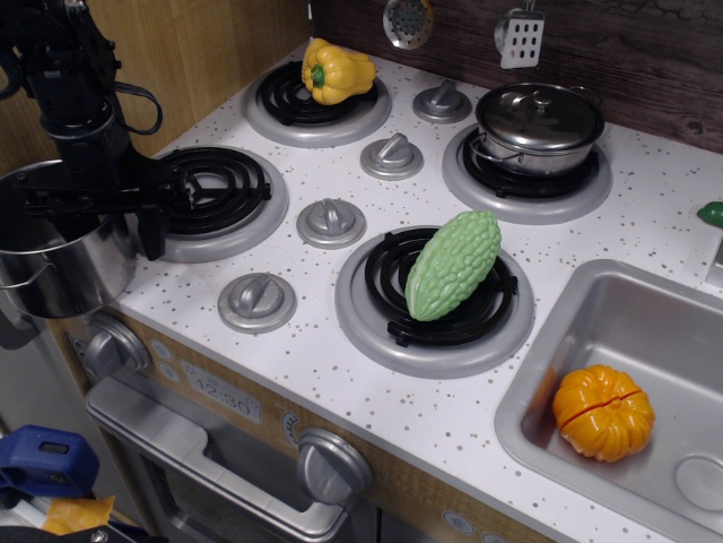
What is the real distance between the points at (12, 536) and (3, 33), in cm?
22.0
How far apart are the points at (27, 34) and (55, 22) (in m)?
0.016
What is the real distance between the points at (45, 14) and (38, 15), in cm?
0.7
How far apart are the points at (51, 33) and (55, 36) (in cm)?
0.5
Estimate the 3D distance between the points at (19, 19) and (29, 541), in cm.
21.7
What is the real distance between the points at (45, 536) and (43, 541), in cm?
0.2
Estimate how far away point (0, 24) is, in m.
0.305
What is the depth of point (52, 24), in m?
0.311
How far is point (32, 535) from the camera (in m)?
0.256
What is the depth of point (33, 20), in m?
0.303
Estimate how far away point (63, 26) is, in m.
0.324
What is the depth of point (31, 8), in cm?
29.5
